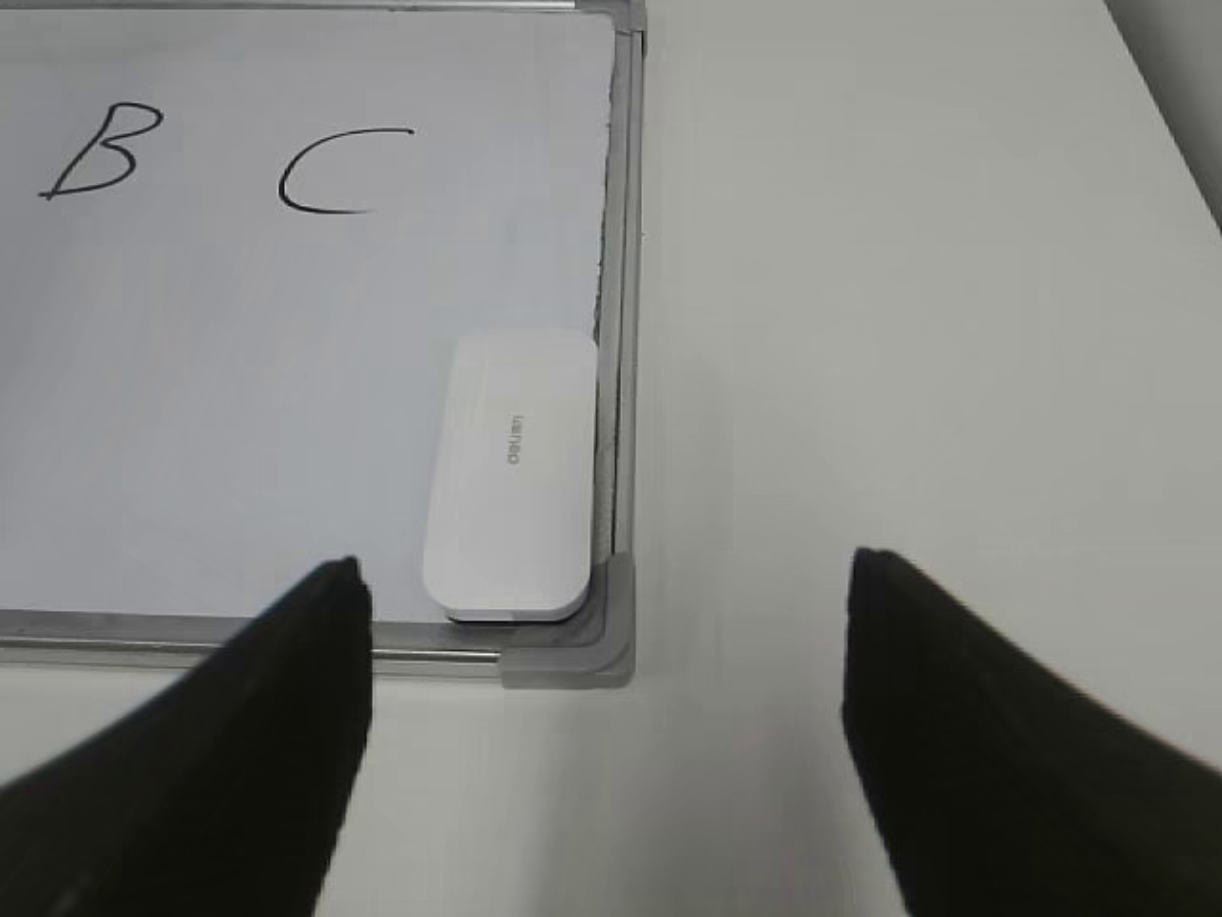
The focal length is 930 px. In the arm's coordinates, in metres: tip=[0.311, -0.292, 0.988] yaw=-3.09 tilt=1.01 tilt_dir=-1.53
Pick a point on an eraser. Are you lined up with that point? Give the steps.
Eraser: pixel (512, 476)
Where the gripper would land if it went straight down: (587, 870)
Offset right in the picture ≈ -0.029 m
Offset up in the picture ≈ 0.132 m
Picture right, in the arm's axes = (cos(yaw), sin(yaw)) = (cos(-3.09), sin(-3.09)) = (-0.999, -0.052)
Picture up, in the arm's axes = (-sin(yaw), cos(yaw)) = (0.052, -0.999)
Move = offset right · picture right + offset up · picture up = -0.029 · (-0.999, -0.052) + 0.132 · (0.052, -0.999) = (0.036, -0.130) m
Target = tip + move = (0.311, -0.292) + (0.036, -0.130) = (0.347, -0.422) m
Distance to move = √(0.036² + (-0.130)²) = 0.135 m
Lined up (within 0.02 m)? 0.135 ≥ 0.02, so no
